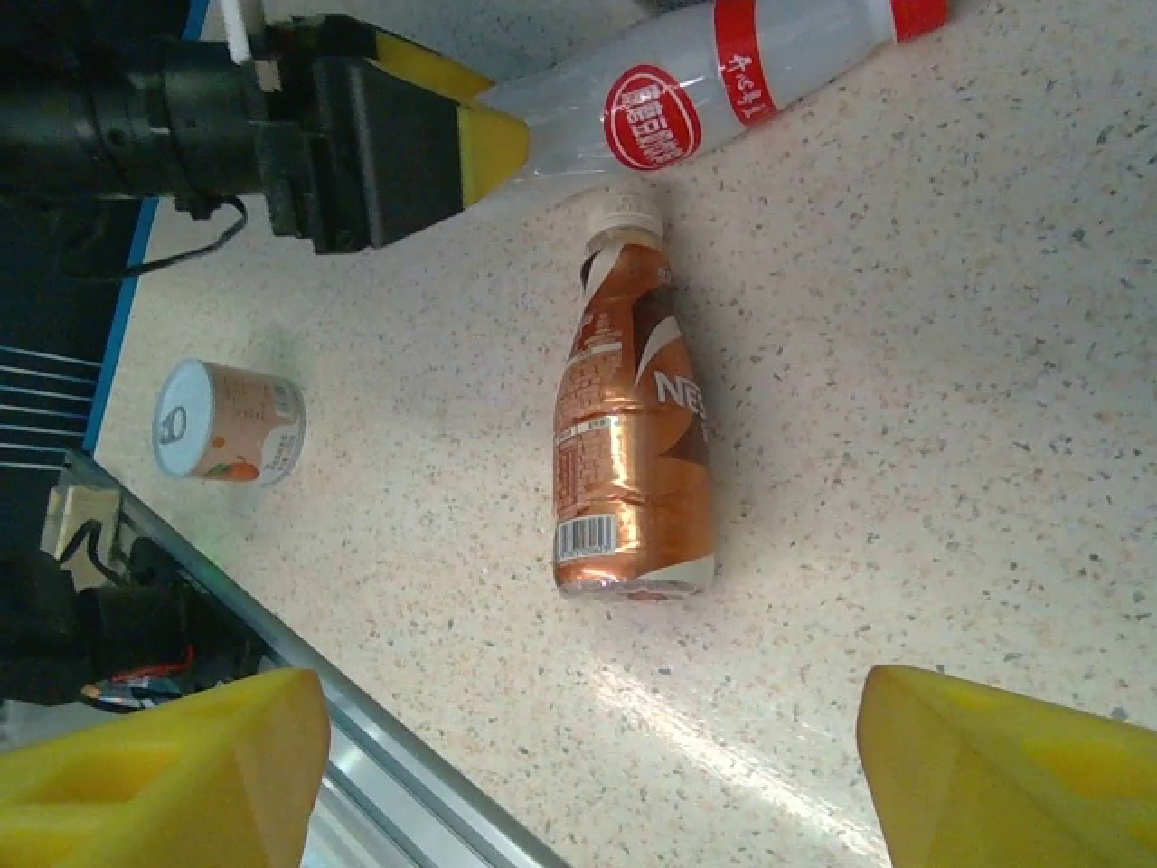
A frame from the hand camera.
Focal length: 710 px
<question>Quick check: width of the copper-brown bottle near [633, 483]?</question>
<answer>approximately 5.3 cm</answer>
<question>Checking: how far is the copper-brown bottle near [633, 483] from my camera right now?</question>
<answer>approximately 24.1 cm</answer>
